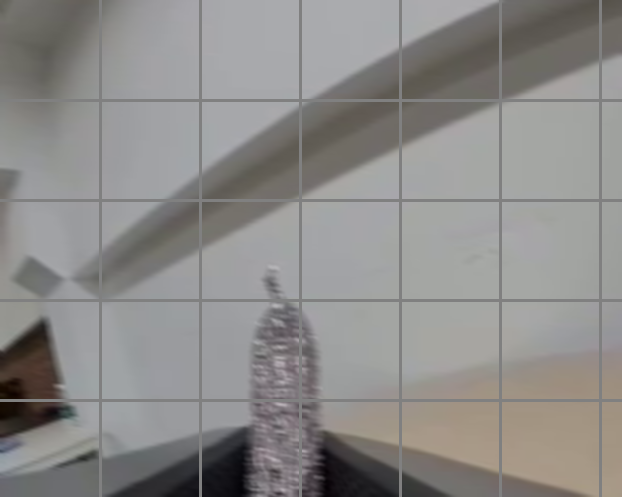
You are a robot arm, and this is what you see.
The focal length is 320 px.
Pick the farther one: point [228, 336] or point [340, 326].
Point [228, 336].
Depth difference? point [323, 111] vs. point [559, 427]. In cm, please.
44.0 cm.
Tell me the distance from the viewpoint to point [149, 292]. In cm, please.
126.9 cm.
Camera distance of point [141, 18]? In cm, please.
109.5 cm.
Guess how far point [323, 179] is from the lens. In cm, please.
89.0 cm.
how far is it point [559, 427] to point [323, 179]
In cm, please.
76.3 cm.
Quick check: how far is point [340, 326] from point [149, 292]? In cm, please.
87.2 cm.
